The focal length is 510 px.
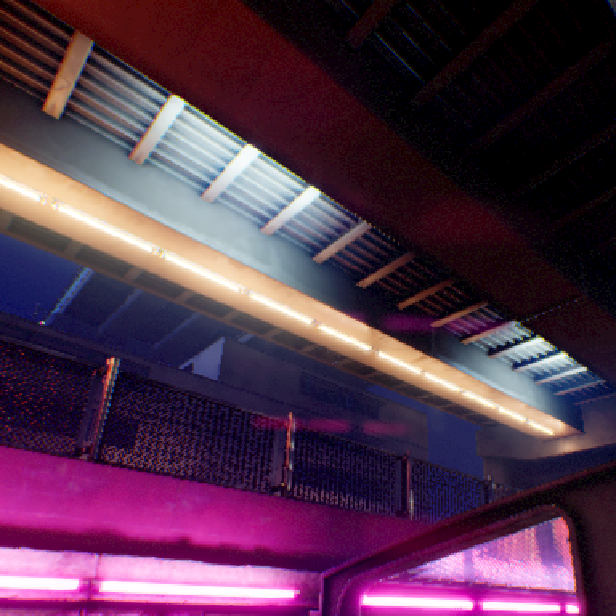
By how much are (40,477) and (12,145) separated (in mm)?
8532

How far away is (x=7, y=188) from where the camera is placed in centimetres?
1223

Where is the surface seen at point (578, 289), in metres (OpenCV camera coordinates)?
(7.35, -0.47, 13.36)

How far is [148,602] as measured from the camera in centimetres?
486

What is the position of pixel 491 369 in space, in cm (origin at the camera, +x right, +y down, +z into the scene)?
(732, 248, 1949)

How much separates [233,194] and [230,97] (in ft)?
14.1

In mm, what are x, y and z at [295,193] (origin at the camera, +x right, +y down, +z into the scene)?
(-209, -2788, 13656)

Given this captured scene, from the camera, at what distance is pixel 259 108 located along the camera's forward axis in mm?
9783

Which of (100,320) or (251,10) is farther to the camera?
(100,320)

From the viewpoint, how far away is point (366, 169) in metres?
10.7

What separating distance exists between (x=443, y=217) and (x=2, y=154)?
903 centimetres

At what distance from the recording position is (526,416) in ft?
70.4

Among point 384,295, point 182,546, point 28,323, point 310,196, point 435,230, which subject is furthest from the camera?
point 28,323

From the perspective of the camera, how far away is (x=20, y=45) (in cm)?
1126

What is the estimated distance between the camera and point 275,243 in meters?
14.7

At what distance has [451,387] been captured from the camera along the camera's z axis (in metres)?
19.1

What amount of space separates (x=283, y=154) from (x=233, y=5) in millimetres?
2709

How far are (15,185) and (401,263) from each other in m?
9.47

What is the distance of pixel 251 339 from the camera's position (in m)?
55.9

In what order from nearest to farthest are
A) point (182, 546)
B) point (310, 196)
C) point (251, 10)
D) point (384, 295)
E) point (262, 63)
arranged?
1. point (182, 546)
2. point (251, 10)
3. point (262, 63)
4. point (310, 196)
5. point (384, 295)

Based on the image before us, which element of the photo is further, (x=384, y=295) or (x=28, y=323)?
(x=28, y=323)

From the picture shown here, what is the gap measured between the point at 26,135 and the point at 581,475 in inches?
470

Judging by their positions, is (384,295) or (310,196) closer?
(310,196)
